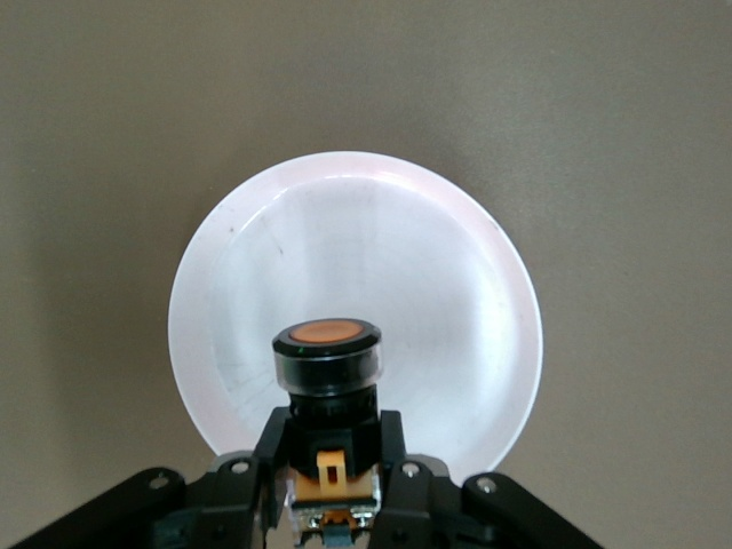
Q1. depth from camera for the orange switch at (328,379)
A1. about 132 mm

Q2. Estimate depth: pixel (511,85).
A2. about 207 mm

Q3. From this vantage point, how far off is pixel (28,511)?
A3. about 280 mm

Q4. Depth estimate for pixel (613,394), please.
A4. about 219 mm

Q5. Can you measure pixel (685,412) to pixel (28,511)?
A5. about 387 mm

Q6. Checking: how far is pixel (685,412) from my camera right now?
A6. about 215 mm

